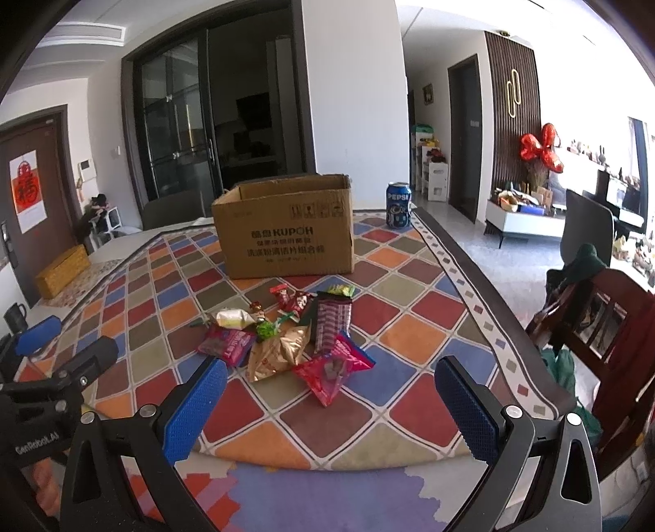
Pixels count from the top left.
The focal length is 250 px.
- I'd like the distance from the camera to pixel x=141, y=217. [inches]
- 65.8 inches.
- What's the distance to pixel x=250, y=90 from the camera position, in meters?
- 1.418 meters.
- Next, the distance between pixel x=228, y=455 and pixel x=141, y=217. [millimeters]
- 2263 millimeters.
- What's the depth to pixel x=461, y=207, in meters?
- 3.034 meters.
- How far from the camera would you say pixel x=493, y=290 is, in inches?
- 14.0 inches.
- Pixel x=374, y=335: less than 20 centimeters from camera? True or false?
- False.
